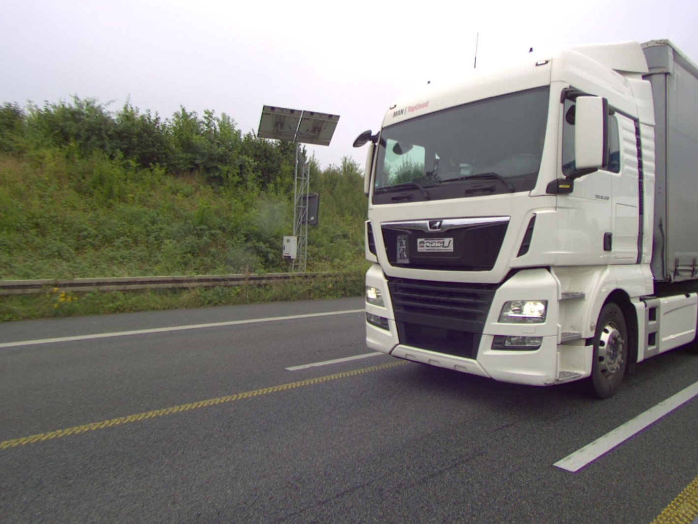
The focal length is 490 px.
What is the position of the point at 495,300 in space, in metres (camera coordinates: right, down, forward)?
(1.38, 0.35, 4.66)

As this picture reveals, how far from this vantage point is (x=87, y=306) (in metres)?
10.9

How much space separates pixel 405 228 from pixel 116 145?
1820 cm

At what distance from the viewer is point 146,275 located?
12.6m

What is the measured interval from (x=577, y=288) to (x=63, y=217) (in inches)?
624

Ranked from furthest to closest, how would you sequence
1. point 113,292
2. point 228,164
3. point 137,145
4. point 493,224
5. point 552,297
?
point 228,164, point 137,145, point 113,292, point 493,224, point 552,297

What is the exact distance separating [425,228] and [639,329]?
2.73 m

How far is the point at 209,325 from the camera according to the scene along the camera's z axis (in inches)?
367

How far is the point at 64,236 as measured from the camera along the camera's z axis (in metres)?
15.1

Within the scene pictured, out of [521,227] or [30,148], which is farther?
[30,148]

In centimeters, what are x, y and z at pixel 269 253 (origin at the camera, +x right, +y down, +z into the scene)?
(-300, -32, 1835)

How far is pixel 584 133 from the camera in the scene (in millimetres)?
4293

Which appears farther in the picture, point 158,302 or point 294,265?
point 294,265

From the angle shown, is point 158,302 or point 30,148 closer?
point 158,302

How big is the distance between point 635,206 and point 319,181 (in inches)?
896

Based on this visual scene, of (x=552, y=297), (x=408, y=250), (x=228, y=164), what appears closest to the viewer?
(x=552, y=297)

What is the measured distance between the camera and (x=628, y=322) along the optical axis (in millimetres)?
5356

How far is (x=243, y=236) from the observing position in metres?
19.1

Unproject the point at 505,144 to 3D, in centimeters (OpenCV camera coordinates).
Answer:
(220, -160, 690)

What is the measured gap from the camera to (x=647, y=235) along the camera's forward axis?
5620 mm

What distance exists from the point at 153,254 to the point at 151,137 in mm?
7391

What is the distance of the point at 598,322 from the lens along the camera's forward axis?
4.80m

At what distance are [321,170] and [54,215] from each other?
16.9 meters
